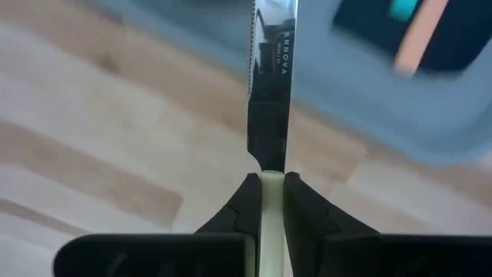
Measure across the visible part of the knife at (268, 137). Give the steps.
Actual size: about 1.5 cm
Edges: (247, 136), (286, 138)
Size in pixels = sqrt((286 - 247)^2 + (138 - 136)^2) = 39 px
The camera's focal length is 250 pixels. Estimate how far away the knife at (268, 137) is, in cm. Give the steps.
Distance from the camera = focal length * actual size / size in pixels = 250 * 1.5 / 39 = 9.6 cm
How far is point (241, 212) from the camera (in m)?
0.07
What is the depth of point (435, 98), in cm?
23.2
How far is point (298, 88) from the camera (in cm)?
21.2
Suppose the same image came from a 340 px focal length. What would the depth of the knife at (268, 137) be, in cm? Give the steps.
Distance from the camera = focal length * actual size / size in pixels = 340 * 1.5 / 39 = 13.1 cm
